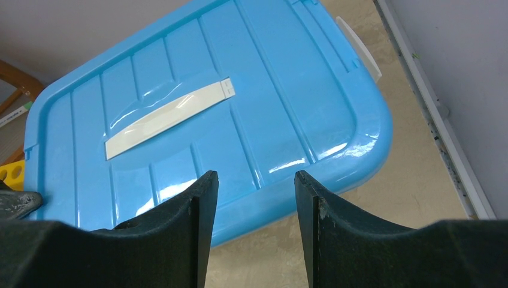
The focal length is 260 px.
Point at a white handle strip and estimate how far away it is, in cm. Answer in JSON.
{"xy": [168, 119], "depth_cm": 22.6}
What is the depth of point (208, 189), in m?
0.119
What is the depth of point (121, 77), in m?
0.265
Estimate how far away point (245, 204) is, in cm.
17.3
